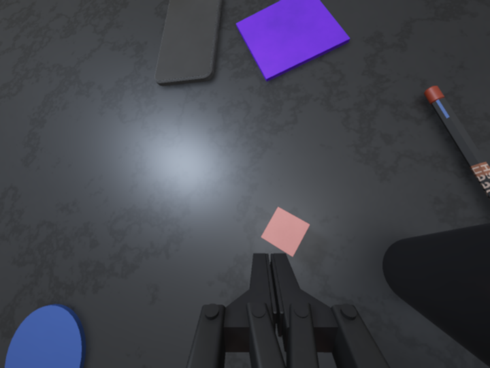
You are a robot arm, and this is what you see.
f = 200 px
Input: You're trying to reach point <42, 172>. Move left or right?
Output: Left, I think.
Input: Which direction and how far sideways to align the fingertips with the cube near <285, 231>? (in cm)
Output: From here, 1.8 cm to the right.
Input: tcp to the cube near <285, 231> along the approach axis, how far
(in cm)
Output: 5.0 cm in the pointing direction.
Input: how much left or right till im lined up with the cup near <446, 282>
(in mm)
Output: 71 mm to the right to line up with the cup near <446, 282>.
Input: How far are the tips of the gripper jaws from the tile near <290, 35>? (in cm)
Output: 23.9 cm in a straight line.
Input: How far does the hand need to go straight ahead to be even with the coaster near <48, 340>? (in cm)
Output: About 4.2 cm along the axis.
